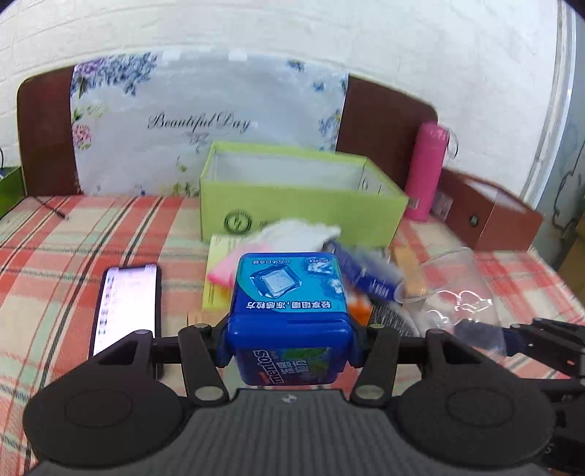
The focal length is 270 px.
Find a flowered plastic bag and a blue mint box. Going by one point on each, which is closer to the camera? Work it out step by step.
Flowered plastic bag: at (196, 125), depth: about 39.8 cm
Blue mint box: at (289, 310), depth: about 11.3 cm
Comparison: 11.3 < 39.8
Closer: blue mint box
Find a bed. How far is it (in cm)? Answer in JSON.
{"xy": [72, 234], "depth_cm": 30.7}
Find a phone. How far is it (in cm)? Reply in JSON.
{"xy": [127, 304], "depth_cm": 23.8}
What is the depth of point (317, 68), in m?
0.377
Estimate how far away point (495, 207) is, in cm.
38.9
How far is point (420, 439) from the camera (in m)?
0.040
